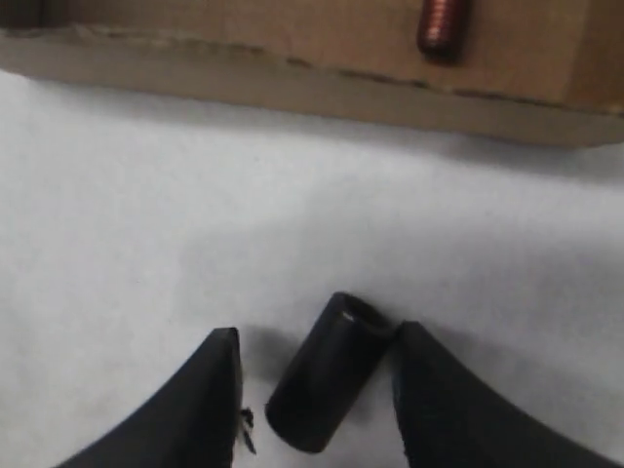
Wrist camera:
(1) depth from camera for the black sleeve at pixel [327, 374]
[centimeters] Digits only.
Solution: 11.1
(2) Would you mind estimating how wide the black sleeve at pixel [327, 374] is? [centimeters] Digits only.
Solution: 1.7
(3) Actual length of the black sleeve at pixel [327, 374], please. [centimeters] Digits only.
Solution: 3.8
